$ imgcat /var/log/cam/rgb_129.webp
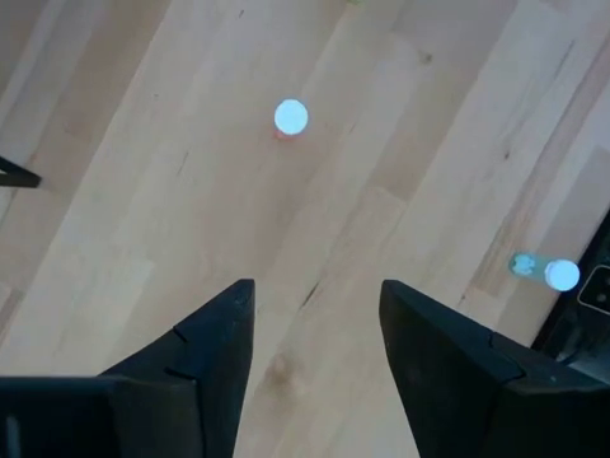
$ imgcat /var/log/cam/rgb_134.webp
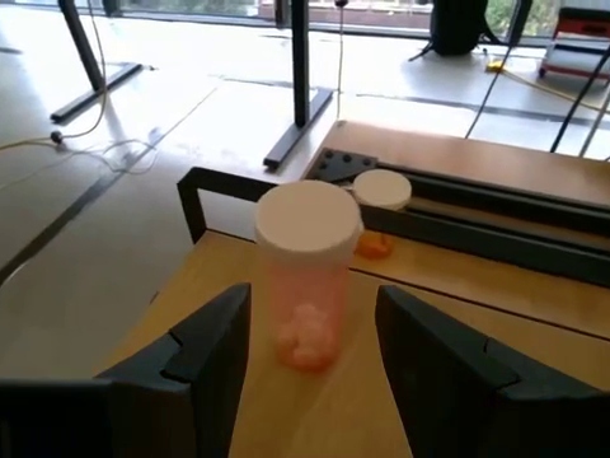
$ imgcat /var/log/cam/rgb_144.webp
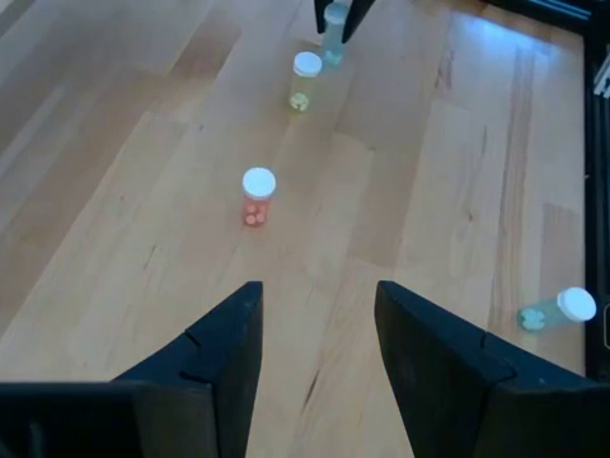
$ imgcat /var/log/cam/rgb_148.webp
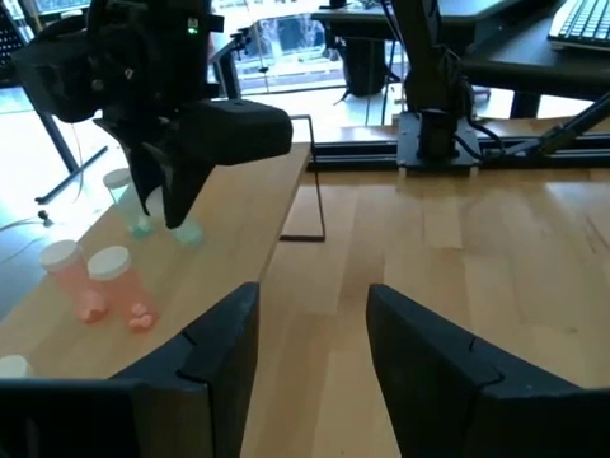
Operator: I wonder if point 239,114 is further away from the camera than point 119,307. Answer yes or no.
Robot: no
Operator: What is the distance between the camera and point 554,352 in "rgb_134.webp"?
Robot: Point 554,352 in "rgb_134.webp" sits about 30.6 centimeters away.
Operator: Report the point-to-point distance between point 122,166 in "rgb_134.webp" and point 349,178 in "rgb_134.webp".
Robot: I get 179.2 centimeters.
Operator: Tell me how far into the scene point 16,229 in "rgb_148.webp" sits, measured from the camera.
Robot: 241.6 centimeters, roughly.
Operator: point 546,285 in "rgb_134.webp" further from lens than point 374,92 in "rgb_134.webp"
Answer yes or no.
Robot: no
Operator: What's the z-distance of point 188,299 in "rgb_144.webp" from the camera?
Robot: That's 33.8 centimeters.
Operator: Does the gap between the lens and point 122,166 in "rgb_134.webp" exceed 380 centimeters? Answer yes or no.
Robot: no
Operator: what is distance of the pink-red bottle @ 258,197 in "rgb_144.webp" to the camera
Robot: Somewhere near 32.9 centimeters.
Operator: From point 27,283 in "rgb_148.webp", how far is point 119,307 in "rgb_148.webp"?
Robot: Around 212.4 centimeters.
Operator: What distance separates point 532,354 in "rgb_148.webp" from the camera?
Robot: Close to 40.0 centimeters.
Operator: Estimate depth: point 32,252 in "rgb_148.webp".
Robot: Around 219.4 centimeters.
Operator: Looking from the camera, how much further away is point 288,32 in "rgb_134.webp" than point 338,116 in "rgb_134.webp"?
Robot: Depth difference is 94.5 centimeters.
